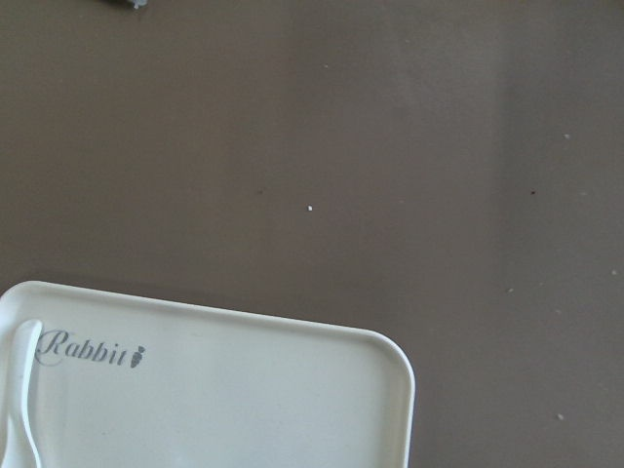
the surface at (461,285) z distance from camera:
11.8 in
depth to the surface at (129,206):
13.2 in
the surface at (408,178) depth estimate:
12.1 in
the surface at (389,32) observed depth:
12.4 in
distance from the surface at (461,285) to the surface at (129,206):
9.6 in
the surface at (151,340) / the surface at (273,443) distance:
4.4 in
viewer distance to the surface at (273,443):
12.1 in
